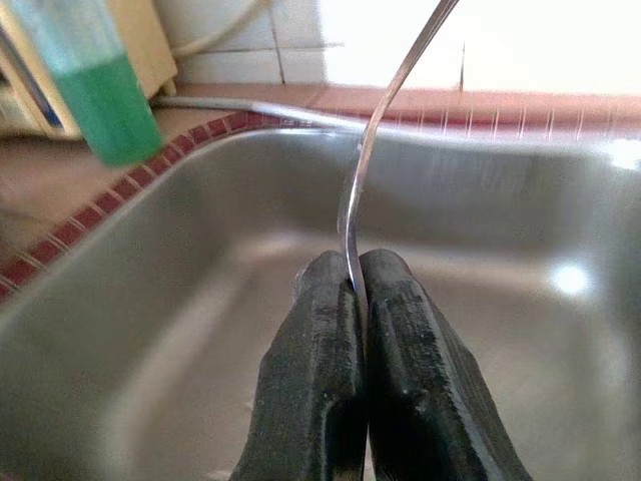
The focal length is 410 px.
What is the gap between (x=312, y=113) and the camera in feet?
1.155

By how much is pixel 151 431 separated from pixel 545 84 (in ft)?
1.412

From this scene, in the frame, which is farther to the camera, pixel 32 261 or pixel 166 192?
pixel 166 192

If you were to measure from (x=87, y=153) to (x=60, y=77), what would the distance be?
0.085 m

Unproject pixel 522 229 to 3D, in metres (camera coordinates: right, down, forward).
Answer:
(0.165, -0.006, 0.326)

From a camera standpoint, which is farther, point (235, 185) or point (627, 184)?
point (235, 185)

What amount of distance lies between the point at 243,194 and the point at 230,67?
154 mm

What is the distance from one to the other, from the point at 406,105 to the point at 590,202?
0.530 ft

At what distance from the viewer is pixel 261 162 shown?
0.382 meters

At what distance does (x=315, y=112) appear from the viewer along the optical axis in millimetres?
354

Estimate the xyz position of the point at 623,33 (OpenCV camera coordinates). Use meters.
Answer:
(0.227, -0.152, 0.299)

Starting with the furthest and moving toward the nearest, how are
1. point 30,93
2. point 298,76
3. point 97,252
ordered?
point 298,76 → point 30,93 → point 97,252

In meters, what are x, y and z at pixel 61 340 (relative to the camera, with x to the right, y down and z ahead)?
(-0.179, 0.072, 0.278)

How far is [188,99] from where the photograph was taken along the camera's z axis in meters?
0.412

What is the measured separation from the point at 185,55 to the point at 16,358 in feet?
1.131

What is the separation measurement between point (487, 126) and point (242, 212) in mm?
238

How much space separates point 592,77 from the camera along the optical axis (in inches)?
12.63

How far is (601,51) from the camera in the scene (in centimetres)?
30.9

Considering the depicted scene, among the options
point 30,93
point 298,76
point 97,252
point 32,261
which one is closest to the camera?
point 32,261

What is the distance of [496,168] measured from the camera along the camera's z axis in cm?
30.2

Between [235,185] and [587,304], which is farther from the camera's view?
[235,185]

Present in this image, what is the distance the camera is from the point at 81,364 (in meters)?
0.294

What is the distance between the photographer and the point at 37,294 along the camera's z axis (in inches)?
10.29
